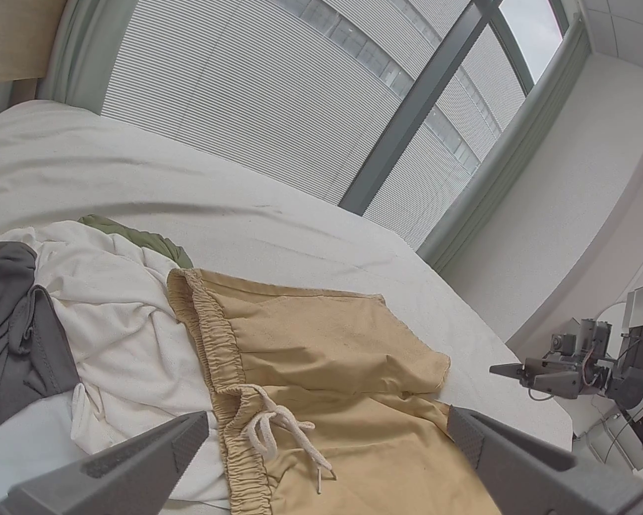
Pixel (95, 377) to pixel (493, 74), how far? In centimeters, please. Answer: 221.7
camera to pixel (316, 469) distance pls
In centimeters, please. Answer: 18.8
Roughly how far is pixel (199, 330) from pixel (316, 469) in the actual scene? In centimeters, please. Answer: 17.0
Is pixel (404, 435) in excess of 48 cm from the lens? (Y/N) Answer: N
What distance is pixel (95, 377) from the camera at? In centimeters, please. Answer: 13.7
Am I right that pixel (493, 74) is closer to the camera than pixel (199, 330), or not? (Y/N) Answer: N
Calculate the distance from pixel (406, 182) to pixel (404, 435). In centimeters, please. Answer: 151.0
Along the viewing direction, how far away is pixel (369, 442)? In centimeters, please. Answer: 24.8
